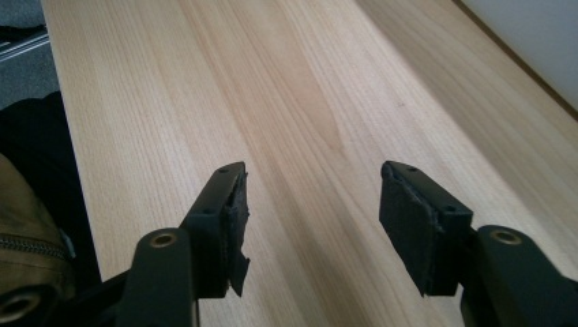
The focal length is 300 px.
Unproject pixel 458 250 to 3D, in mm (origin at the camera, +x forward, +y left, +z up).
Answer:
(67, -39, -20)

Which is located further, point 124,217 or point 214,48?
point 214,48

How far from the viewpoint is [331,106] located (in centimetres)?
14.9

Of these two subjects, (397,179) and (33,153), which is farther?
(33,153)

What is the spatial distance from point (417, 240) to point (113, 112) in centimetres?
16.2

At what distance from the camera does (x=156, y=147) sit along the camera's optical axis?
5.92 inches

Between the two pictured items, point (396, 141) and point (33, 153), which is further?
point (33, 153)

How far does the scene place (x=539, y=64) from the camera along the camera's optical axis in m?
0.136

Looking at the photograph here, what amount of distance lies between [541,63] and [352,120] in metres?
0.088

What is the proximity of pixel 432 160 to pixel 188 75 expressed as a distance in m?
0.133

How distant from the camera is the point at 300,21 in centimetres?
17.0

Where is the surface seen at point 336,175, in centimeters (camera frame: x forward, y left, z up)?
(13.6, -2.2, -0.5)

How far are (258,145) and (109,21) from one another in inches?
5.28

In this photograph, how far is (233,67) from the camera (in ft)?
0.536

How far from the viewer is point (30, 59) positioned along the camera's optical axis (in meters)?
1.061

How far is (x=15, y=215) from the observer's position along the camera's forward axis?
0.202m

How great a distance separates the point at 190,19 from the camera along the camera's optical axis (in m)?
0.180

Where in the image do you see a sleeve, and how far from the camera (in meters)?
[26, 230], 0.198 meters
